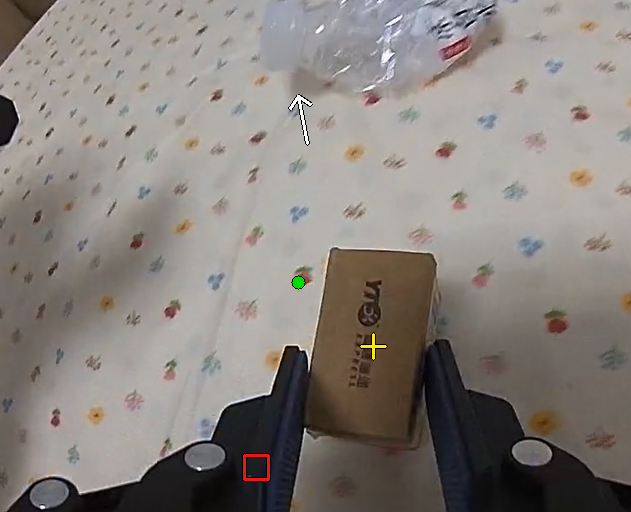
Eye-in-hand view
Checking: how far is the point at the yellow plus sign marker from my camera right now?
11.5cm
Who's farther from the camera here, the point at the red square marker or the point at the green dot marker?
the point at the green dot marker
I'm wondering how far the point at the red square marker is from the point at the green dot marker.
11.2cm
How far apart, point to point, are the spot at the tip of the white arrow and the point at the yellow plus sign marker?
16.0cm
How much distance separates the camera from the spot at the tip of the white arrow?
24.1cm
